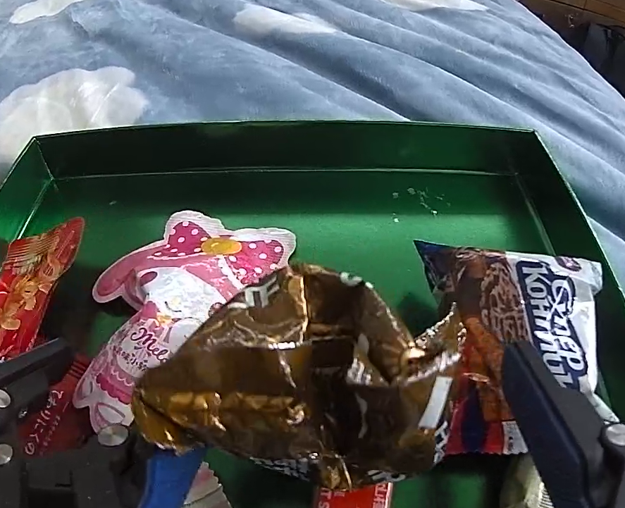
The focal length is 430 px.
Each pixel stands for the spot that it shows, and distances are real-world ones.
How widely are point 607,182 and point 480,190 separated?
88 millimetres

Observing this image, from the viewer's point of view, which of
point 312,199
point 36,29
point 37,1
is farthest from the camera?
point 37,1

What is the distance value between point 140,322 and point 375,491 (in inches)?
4.05

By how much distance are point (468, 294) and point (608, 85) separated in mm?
397

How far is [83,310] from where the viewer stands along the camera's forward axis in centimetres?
17.9

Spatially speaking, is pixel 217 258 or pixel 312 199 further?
pixel 312 199

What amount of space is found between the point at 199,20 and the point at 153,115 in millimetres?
196

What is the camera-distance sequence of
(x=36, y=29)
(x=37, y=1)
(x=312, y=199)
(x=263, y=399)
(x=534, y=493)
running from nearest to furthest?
(x=263, y=399)
(x=534, y=493)
(x=312, y=199)
(x=36, y=29)
(x=37, y=1)

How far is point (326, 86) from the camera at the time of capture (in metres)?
0.287

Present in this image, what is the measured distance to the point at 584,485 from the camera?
2.35 inches

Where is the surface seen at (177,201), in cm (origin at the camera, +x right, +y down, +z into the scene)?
(-7.2, -2.7, 22.2)

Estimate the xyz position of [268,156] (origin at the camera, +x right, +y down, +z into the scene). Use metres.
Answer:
(-0.024, -0.052, 0.229)

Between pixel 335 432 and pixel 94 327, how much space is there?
5.34 inches

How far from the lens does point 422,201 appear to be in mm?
219

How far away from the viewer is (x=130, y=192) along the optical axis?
22.7 cm

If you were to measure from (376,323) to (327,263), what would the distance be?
4.34 inches

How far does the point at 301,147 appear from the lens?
225 millimetres

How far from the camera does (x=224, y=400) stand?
0.078 m

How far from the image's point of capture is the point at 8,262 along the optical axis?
0.187m

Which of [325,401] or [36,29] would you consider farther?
[36,29]

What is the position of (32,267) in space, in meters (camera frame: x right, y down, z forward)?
(-0.139, 0.008, 0.182)

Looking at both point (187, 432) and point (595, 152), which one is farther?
point (595, 152)

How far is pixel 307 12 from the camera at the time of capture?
1.339ft
